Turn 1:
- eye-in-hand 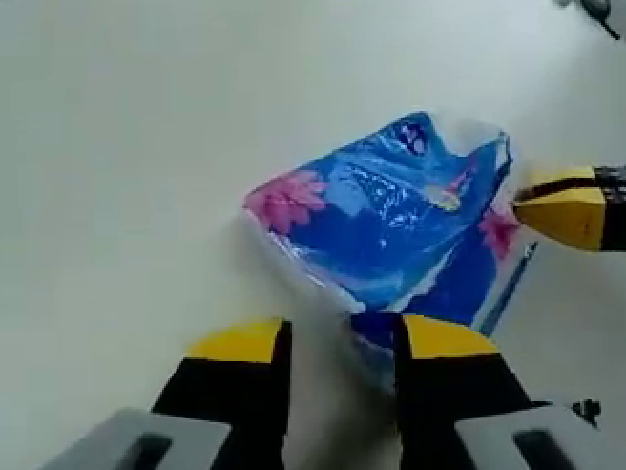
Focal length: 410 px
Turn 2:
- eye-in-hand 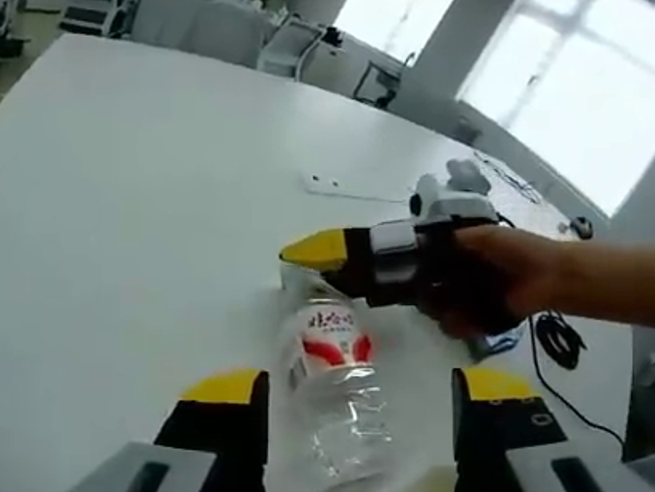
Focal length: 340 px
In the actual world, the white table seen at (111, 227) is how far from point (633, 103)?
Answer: From the white table seen at (111, 227) to point (633, 103) it is 2898 mm.
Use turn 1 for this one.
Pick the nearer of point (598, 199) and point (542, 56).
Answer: The nearer to the camera, of point (598, 199) and point (542, 56), is point (598, 199).
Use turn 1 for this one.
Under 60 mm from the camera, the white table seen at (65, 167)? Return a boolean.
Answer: false
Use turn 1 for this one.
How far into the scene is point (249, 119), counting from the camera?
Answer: From the lens, point (249, 119) is about 180 mm away.
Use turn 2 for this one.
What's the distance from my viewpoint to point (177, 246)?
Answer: As far as I can tell, point (177, 246) is 277 mm from the camera.
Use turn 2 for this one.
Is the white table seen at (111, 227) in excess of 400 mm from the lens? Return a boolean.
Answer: false
